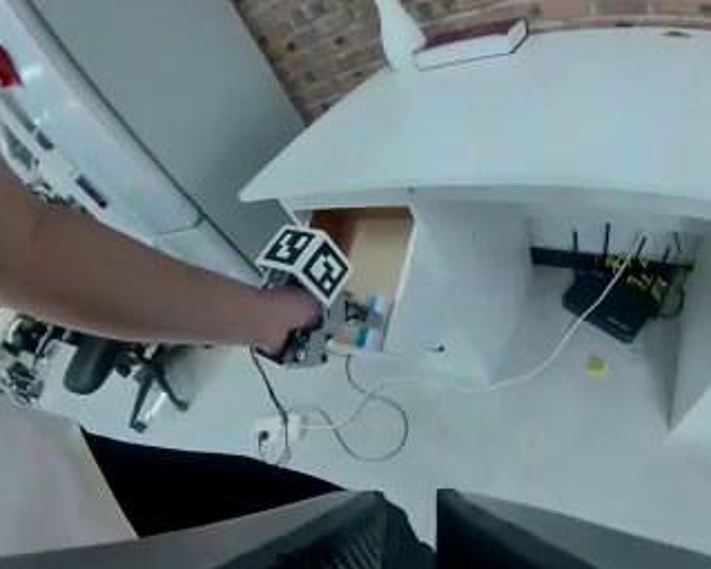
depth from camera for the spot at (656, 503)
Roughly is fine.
54 cm
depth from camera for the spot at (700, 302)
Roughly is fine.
61 cm
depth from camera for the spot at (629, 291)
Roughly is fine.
89 cm
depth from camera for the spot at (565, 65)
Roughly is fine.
48 cm
